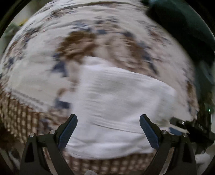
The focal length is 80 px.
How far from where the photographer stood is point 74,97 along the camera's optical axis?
17.5 cm

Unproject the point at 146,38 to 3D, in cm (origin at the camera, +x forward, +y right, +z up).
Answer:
(25.5, 14.9, 21.0)

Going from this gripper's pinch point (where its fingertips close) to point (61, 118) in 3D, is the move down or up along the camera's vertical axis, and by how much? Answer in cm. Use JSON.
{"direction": "down", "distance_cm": 3.2}

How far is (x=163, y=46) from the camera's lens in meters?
0.269

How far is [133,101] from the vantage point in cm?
18.2

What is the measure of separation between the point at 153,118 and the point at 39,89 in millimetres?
320

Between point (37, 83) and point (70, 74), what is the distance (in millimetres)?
112

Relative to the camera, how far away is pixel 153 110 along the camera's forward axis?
18.4 centimetres

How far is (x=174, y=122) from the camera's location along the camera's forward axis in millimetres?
179

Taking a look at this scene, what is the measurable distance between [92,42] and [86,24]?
11.4 centimetres

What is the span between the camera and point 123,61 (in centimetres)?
20.9

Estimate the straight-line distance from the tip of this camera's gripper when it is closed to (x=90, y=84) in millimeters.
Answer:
78

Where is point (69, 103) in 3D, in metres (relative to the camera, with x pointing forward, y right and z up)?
(0.176, -0.092, -0.029)

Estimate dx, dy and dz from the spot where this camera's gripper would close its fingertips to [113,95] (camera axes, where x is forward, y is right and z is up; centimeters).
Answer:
(4.9, 1.2, 2.5)

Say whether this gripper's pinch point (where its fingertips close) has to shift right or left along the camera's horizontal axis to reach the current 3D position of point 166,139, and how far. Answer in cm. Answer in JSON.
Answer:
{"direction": "right", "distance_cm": 5.5}

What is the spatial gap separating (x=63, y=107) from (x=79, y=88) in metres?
0.064

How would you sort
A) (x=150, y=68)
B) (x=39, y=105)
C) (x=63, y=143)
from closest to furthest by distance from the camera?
(x=63, y=143) < (x=39, y=105) < (x=150, y=68)

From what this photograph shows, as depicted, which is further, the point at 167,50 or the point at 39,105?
the point at 167,50

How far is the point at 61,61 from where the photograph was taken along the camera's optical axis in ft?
0.614

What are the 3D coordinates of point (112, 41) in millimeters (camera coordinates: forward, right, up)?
(219, 11, 152)

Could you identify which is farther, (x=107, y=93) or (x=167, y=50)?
(x=167, y=50)

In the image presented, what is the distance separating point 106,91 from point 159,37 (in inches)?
15.19

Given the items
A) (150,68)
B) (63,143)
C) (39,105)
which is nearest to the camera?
(63,143)

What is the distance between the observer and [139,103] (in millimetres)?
183

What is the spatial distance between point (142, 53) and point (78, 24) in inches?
10.03

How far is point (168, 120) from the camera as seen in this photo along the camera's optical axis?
19.4 centimetres

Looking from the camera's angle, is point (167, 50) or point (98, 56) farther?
point (167, 50)
